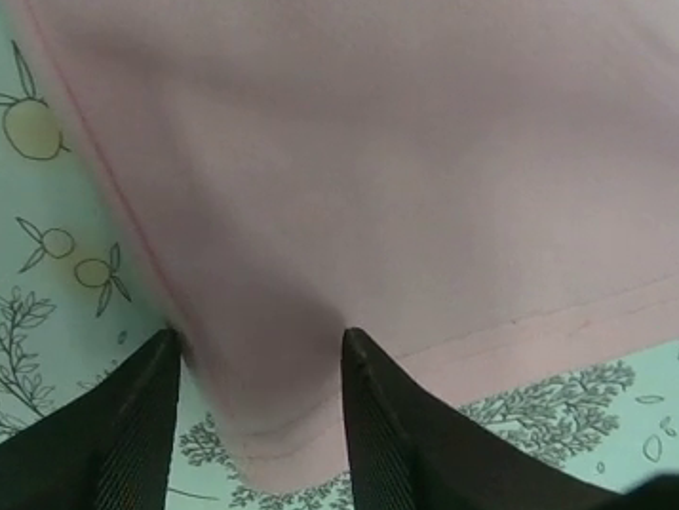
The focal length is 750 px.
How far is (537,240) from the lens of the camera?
151 mm

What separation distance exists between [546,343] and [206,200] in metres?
0.083

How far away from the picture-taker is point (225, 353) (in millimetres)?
152

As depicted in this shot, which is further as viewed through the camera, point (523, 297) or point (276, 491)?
point (276, 491)

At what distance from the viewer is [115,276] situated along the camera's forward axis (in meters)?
0.137

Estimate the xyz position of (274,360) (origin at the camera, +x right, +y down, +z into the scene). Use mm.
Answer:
(-14, 22, 156)

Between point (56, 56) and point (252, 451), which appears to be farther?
point (252, 451)

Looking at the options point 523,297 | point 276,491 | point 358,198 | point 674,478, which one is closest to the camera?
point 674,478

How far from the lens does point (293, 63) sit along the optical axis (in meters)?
0.119

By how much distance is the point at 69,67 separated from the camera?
4.40 inches

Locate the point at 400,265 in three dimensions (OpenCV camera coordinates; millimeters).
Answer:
(12, 2, 148)

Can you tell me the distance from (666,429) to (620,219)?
0.074 metres

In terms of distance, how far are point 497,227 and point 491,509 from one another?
0.294ft

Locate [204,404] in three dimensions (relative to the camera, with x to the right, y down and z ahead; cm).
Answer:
(-3.0, 3.3, 16.2)

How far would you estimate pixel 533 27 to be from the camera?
0.124m

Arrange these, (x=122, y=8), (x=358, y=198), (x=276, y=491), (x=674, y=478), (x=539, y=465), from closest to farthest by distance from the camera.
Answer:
(x=674, y=478)
(x=539, y=465)
(x=122, y=8)
(x=358, y=198)
(x=276, y=491)

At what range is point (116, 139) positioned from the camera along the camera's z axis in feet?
0.395

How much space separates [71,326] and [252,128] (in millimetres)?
54

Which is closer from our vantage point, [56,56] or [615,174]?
[56,56]

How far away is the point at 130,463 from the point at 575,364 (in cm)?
11.4

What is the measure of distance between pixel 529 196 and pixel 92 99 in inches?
3.21

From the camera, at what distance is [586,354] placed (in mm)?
173

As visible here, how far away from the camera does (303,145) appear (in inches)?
5.05
